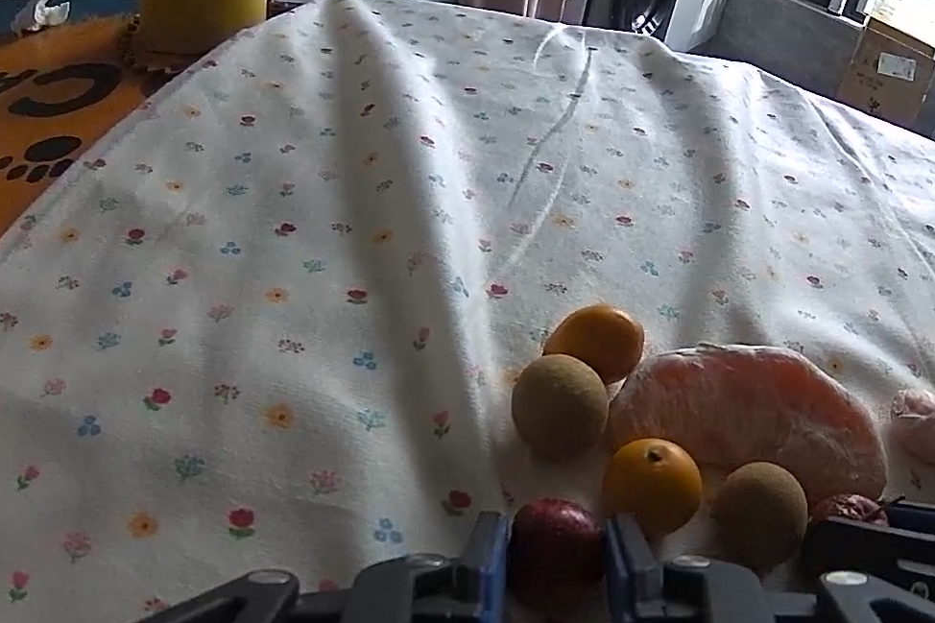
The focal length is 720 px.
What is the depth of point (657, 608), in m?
0.102
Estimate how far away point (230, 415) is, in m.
0.180
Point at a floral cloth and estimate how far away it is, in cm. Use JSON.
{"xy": [250, 341], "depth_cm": 20.0}
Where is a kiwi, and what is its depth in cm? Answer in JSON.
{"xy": [559, 406], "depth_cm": 18.8}
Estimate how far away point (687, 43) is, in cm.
231.5
